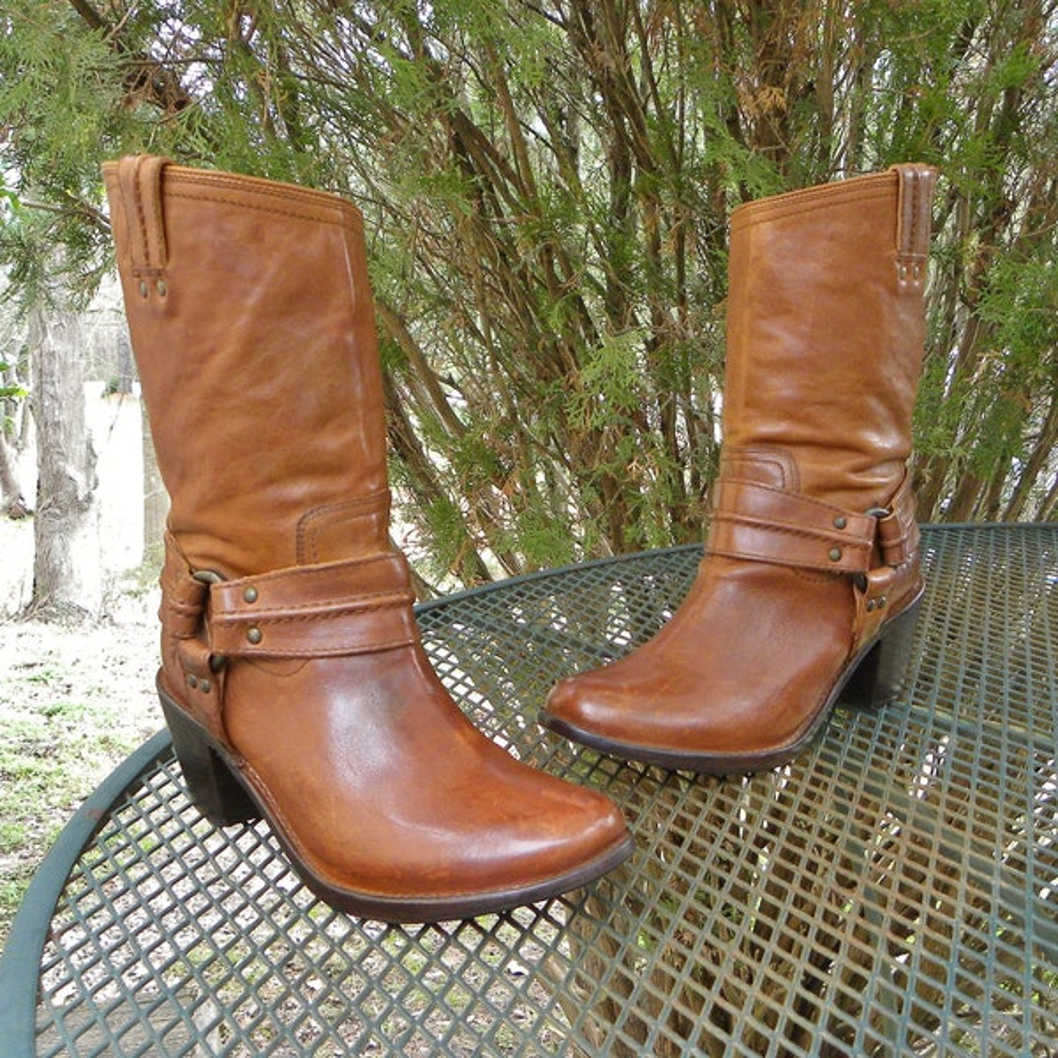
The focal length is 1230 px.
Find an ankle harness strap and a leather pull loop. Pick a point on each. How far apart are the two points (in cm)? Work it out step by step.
Ankle harness strap: at (808, 529), depth ≈ 66.8 cm
Leather pull loop: at (912, 224), depth ≈ 64.4 cm
Offset in the image plane ≈ 16.8 cm
Depth offset = 66.8 - 64.4 = 2.4 cm
Distance = √(offset in the image plane² + depth offset²) = √(16.8² + 2.4²) = 17.0 cm
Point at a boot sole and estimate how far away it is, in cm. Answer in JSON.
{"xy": [249, 804], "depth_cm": 61.7}
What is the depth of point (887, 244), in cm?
64.7
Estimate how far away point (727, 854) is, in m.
0.580
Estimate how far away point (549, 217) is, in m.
0.895
